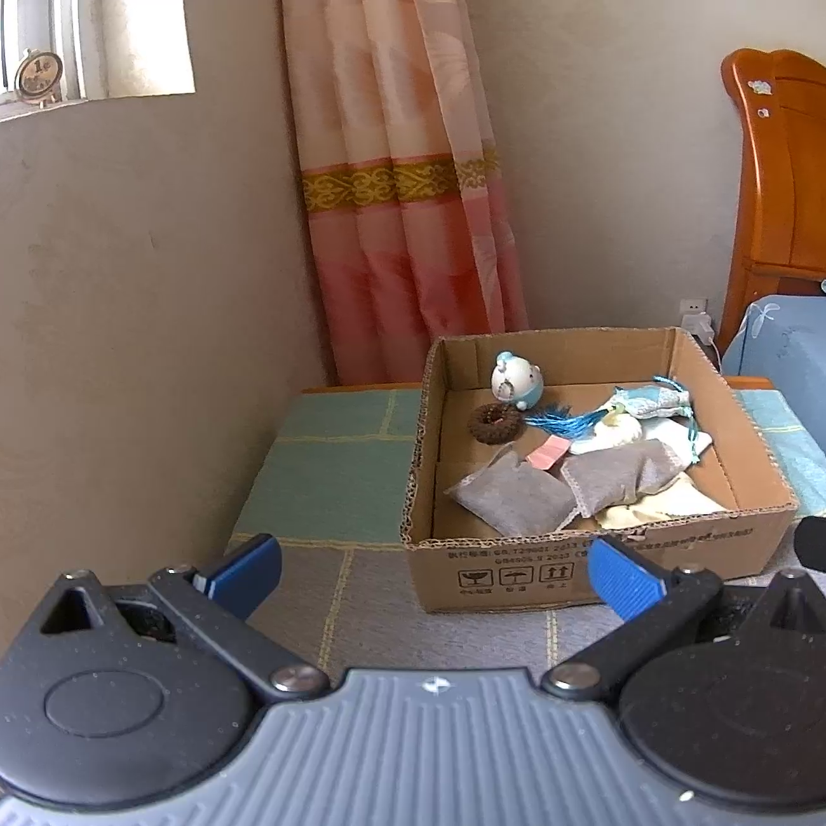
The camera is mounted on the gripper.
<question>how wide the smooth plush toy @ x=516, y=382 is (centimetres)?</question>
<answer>4.8 cm</answer>
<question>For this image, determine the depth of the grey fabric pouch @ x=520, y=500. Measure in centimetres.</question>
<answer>32.8 cm</answer>
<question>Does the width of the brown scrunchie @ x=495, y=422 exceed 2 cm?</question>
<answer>Yes</answer>
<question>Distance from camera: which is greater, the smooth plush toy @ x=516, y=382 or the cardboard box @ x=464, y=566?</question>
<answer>The smooth plush toy</answer>
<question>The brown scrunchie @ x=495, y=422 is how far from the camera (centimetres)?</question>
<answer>42.7 cm</answer>
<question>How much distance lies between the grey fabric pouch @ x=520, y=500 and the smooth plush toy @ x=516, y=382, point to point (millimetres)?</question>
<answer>124 mm</answer>
